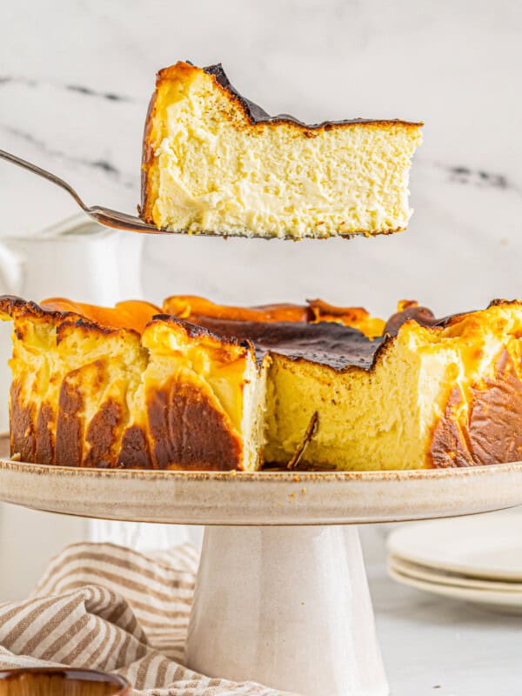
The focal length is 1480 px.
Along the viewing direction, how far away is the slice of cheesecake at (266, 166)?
57.0 cm

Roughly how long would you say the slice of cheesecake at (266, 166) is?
10.3 cm

